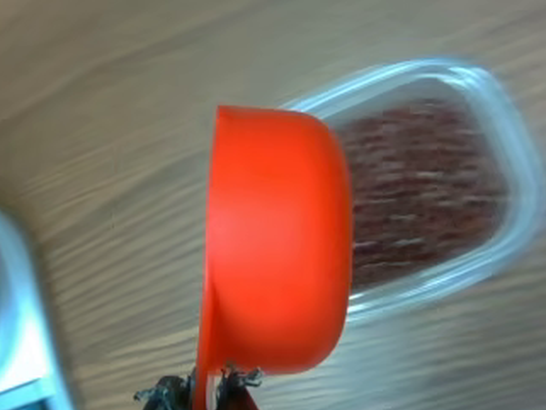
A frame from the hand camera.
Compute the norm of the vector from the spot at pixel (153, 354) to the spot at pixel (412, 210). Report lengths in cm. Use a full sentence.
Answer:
As the crow flies, the spot at pixel (153, 354) to the spot at pixel (412, 210) is 20.9 cm.
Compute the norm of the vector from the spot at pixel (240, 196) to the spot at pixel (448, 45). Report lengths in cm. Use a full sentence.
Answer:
As the crow flies, the spot at pixel (240, 196) to the spot at pixel (448, 45) is 29.9 cm.
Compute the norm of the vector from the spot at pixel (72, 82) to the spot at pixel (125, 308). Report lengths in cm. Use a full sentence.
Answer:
As the crow flies, the spot at pixel (72, 82) to the spot at pixel (125, 308) is 18.7 cm.
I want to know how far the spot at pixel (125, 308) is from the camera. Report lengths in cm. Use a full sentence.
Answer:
The camera is separated from the spot at pixel (125, 308) by 40.3 cm.
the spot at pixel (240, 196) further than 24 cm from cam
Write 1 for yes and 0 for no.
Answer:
0
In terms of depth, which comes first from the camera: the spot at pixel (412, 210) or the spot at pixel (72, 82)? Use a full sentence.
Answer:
Of the spot at pixel (72, 82) and the spot at pixel (412, 210), the one nearer the lens is the spot at pixel (412, 210).
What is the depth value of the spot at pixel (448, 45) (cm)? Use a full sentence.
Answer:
Along the camera's viewing axis, the spot at pixel (448, 45) is 36.2 cm out.
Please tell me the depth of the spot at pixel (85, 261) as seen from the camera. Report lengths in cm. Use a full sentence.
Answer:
From where the picture was taken, the spot at pixel (85, 261) is about 41.5 cm away.
